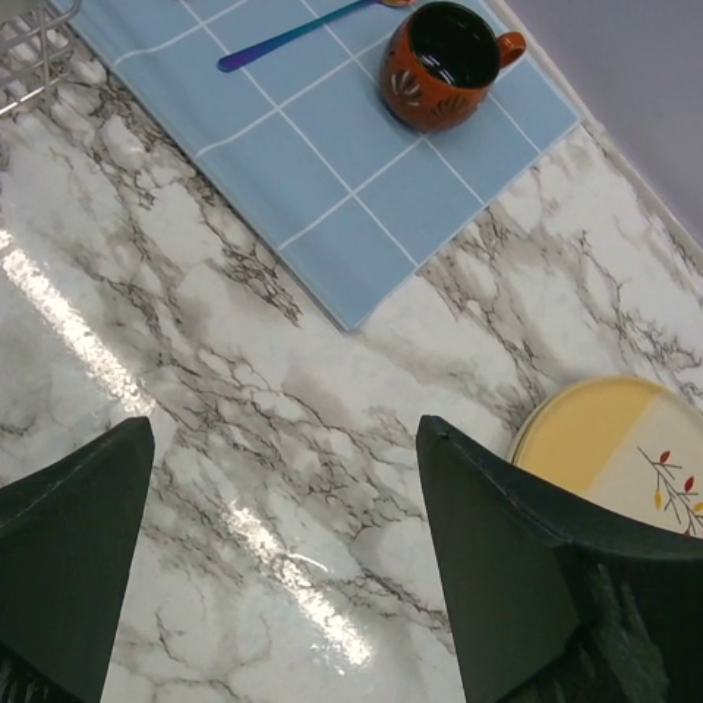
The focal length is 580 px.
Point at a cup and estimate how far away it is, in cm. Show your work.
Location: (443, 62)
Endpoints: (399, 26), (485, 97)
Apparent span = √((485 − 399)² + (97 − 26)²) = 112 px
Actual span ≈ 7.7 cm
Depth = focal length × actual span / apparent span = 580 × 7.7 / 112 = 39.9 cm
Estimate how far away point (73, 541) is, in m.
0.101
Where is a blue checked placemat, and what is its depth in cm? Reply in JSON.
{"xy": [355, 196], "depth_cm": 41.7}
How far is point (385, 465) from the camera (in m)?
0.380
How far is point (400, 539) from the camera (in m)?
0.371
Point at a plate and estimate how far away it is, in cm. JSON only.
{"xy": [615, 440], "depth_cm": 41.6}
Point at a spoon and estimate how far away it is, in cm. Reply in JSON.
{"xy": [237, 59], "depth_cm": 41.5}
